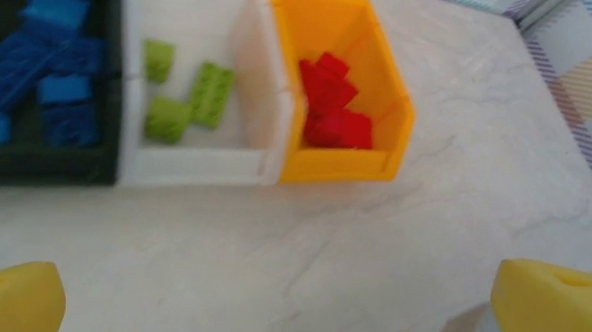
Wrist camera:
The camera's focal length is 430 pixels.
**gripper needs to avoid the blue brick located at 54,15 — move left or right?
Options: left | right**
right

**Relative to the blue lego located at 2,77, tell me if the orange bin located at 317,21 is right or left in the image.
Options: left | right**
right

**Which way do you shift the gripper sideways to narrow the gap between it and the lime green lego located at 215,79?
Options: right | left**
left

